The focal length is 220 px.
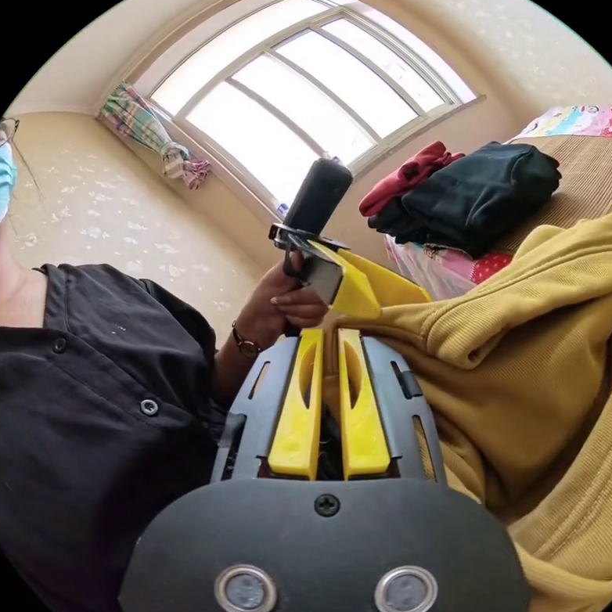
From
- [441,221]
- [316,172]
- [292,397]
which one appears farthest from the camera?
[441,221]

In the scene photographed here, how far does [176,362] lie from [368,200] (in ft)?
1.95

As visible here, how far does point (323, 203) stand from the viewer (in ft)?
0.72

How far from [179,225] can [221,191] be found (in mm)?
384

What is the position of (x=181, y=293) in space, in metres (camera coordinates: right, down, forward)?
(-0.470, -0.056, 0.763)

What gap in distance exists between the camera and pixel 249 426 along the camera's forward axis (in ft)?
0.22

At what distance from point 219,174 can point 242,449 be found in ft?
4.96

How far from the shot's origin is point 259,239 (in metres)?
1.36

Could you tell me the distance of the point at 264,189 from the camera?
1.32 metres

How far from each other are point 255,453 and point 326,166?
0.23 metres

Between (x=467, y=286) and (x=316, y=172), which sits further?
(x=467, y=286)

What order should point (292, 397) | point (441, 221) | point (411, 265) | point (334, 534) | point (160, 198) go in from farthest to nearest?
point (160, 198) → point (411, 265) → point (441, 221) → point (292, 397) → point (334, 534)

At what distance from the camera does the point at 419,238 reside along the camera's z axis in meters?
0.54

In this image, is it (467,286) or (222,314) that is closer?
(467,286)

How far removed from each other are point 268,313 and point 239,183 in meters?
1.30

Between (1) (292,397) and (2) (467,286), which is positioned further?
(2) (467,286)

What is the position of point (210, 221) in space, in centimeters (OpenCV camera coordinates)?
(-60.6, -54.8, 129.8)

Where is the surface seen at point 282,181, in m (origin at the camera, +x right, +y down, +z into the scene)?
(-0.164, -0.821, 1.347)

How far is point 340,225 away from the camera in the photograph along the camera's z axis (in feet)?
4.22

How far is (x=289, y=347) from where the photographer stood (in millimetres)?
103

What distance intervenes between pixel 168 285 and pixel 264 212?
793 mm

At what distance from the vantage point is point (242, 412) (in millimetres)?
71

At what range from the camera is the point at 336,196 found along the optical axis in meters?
0.22
